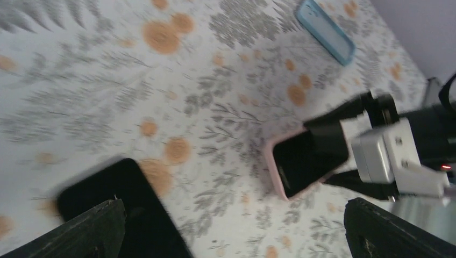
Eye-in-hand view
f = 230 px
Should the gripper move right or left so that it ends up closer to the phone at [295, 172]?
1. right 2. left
1. right
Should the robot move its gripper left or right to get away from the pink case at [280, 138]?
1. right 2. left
2. left
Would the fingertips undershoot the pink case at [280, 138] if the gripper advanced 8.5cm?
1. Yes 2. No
1. Yes
